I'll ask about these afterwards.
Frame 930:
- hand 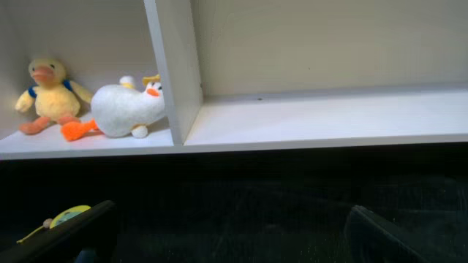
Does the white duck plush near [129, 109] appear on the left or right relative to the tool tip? Left, judging by the image.
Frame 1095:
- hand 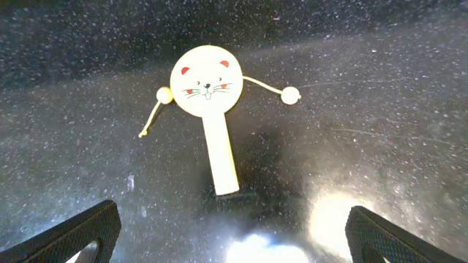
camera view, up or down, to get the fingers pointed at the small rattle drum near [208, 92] It has to go up to point at the small rattle drum near [208, 92].
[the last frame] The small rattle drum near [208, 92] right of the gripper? No.
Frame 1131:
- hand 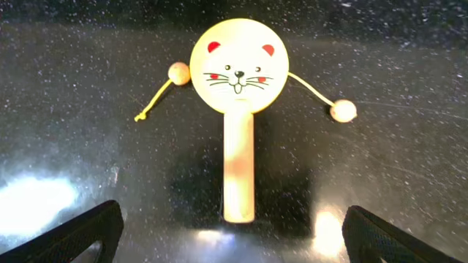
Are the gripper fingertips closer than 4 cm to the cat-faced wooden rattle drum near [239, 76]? No.
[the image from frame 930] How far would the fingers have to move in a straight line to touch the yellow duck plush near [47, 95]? Looks like 44.7 cm.
